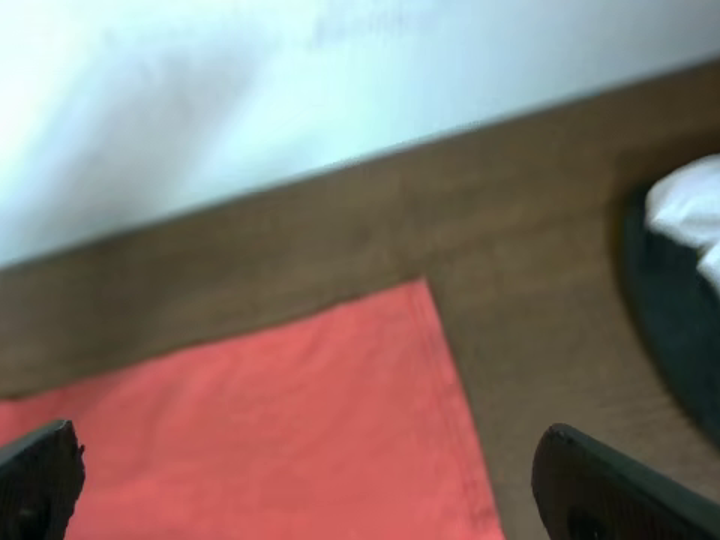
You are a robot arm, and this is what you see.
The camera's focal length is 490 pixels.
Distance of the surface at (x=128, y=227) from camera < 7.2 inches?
no

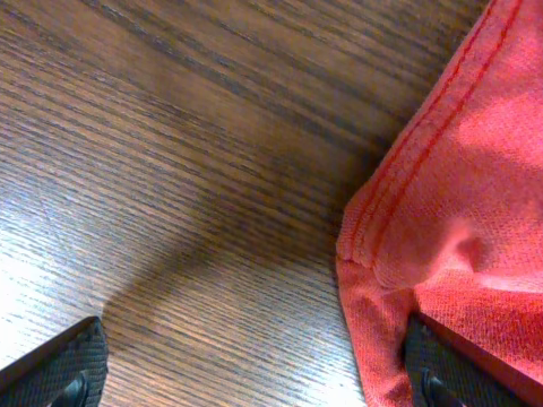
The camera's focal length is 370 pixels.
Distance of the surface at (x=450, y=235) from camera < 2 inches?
no

